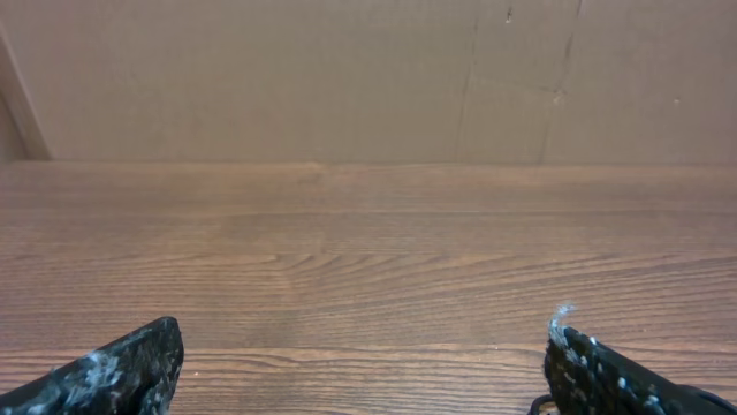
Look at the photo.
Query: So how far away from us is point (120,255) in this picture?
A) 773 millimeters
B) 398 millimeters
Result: B) 398 millimeters
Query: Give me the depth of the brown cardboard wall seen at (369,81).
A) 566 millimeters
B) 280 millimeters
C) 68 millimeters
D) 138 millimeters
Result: A) 566 millimeters
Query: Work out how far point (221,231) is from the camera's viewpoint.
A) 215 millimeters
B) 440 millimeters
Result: B) 440 millimeters
